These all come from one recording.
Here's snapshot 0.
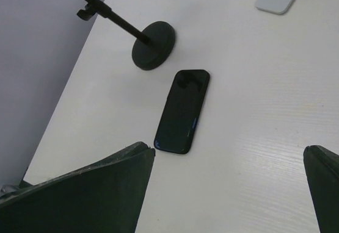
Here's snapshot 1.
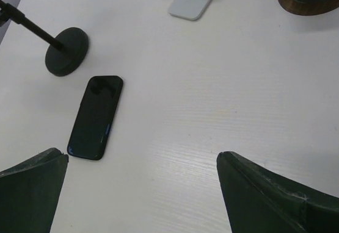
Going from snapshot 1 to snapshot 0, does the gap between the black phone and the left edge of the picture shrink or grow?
Grow.
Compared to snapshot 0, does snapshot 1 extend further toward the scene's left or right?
Right.
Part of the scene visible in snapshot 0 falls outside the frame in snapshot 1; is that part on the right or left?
Left.
